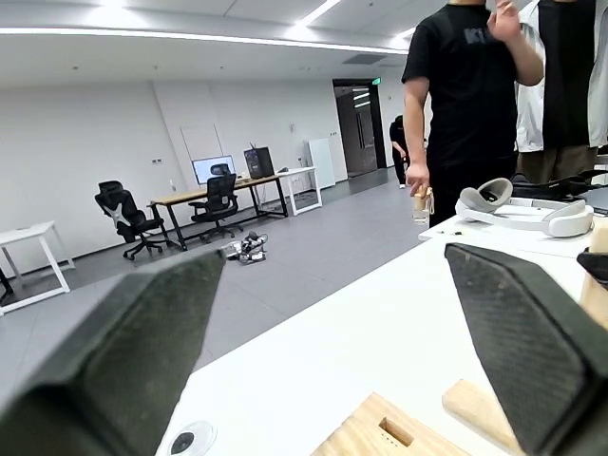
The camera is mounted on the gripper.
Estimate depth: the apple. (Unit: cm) No apple in this image
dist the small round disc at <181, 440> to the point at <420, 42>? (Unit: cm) 133.2 centimeters
